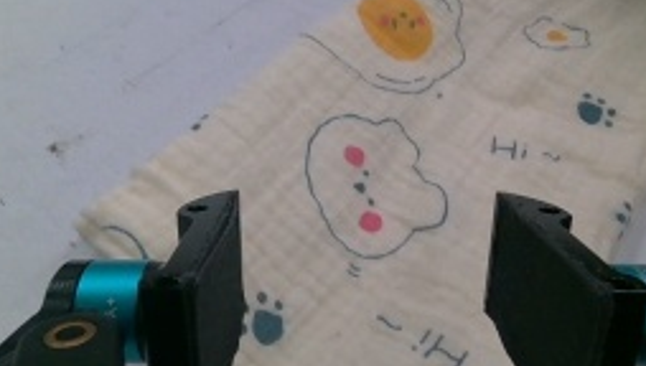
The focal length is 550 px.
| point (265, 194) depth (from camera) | 0.179 m |
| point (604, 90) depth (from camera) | 0.244 m |
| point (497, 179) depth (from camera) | 0.208 m |
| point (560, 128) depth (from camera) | 0.229 m |
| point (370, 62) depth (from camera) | 0.221 m |
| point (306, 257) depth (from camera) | 0.178 m |
